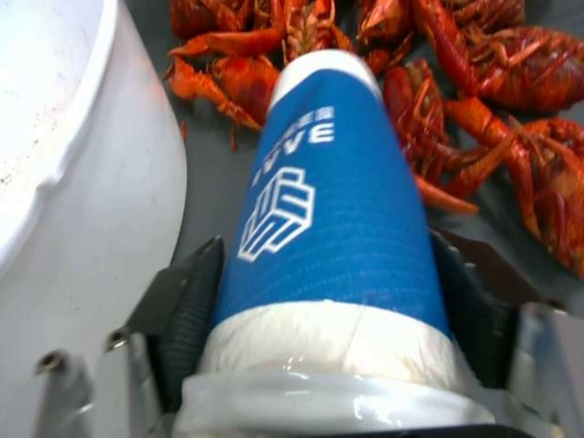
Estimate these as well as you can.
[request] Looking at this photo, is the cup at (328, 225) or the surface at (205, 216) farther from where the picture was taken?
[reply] the surface at (205, 216)
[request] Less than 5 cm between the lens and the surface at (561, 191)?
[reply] no
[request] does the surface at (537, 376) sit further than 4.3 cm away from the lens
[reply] yes
